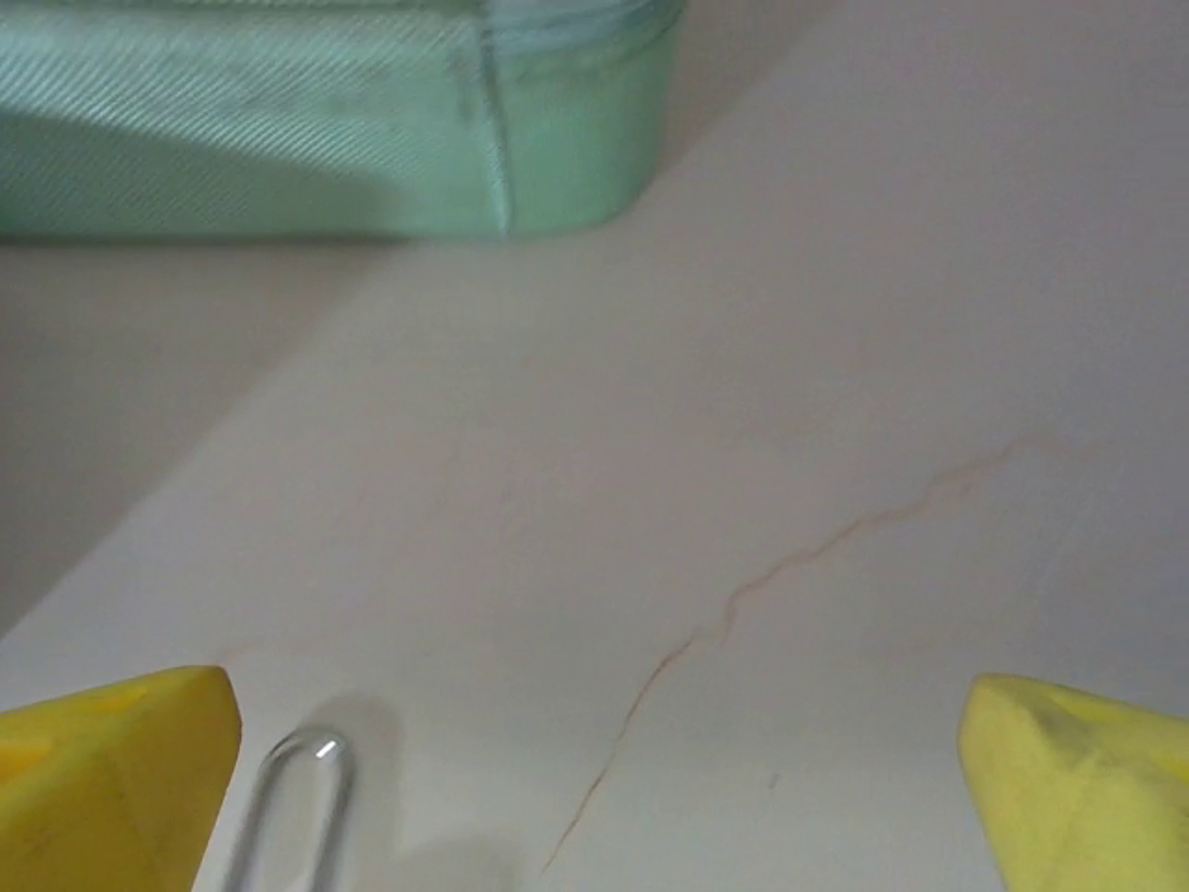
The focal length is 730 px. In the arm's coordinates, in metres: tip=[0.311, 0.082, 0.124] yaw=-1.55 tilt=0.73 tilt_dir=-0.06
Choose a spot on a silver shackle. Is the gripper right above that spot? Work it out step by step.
Silver shackle: at (298, 809)
Where the gripper would land: (567, 674)
Offset right in the image ≈ -0.070 m
Offset up in the image ≈ -0.035 m
Image right, in the arm's axes = (cos(yaw), sin(yaw)) = (cos(-1.55), sin(-1.55)) = (0.021, -1.000)
Image up, in the arm's axes = (-sin(yaw), cos(yaw)) = (1.000, 0.021)
Move = offset right × image right + offset up × image up = -0.070 × (0.021, -1.000) + (-0.035) × (1.000, 0.021) = (-0.036, 0.069) m
Goal = tip + move = (0.311, 0.082) + (-0.036, 0.069) = (0.275, 0.151) m
Length of the move = √((-0.036)² + 0.069²) = 0.078 m
Lined up (within 0.02 m)? 0.078 ≥ 0.02, so no
